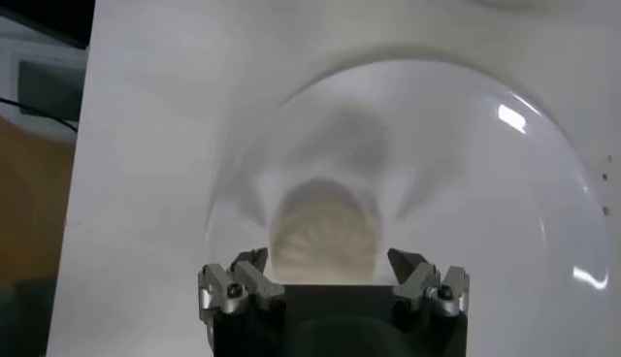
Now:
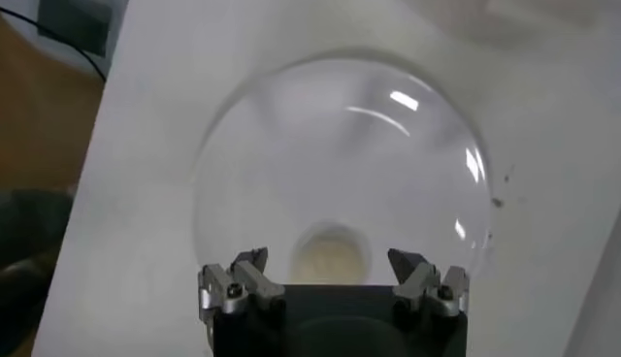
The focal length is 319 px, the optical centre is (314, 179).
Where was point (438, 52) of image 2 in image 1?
[484, 37]
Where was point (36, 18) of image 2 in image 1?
[17, 98]
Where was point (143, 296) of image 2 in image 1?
out of view
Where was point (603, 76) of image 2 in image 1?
out of view
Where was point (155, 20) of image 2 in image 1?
[129, 64]
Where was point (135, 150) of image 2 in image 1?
[126, 231]
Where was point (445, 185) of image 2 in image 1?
[532, 200]
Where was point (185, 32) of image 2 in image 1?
[168, 71]
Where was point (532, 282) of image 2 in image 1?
out of view
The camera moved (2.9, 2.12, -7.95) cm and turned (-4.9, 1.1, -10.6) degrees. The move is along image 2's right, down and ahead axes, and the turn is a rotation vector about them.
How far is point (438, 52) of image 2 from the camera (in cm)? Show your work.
Match in image 1: (484, 37)
Lens distortion: small
Corrected for the turn = (484, 37) rotated by (4.9, -1.1, 10.6) degrees = (509, 40)
Disparity in x = 509 - 438 = 71 px
Pixels from centre = 509 - 314 = 195 px
Depth = (focal length * move right - pixels from centre * move ahead) / disparity = (319 * 2.9 - 195 * (-7.95)) / 71 = (925.1 - (-1550.25)) / 71 = 2475.35 / 71 = 34.9 cm
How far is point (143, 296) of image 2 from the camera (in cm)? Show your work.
Match in image 1: out of view, so can't triangulate
Estimated depth ~ 34.6 cm
